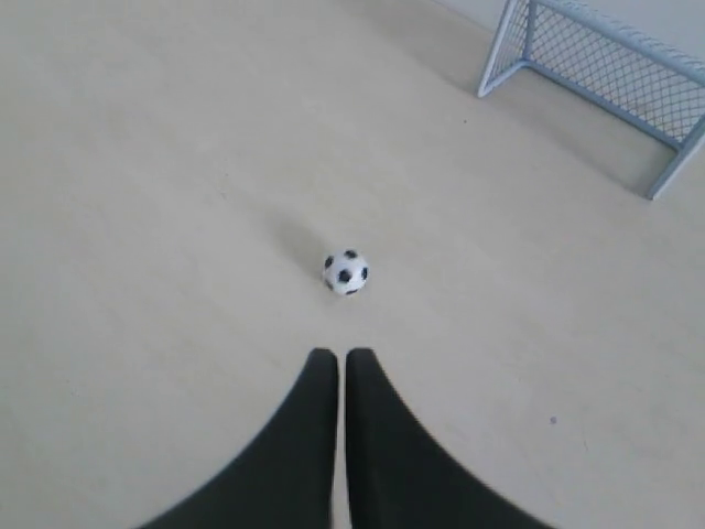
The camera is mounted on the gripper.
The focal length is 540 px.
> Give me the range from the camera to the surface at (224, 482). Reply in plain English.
Close to 2.7 inches.
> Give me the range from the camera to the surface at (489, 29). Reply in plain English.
Close to 26.1 inches.
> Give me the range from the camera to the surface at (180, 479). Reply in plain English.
Close to 13.7 inches.
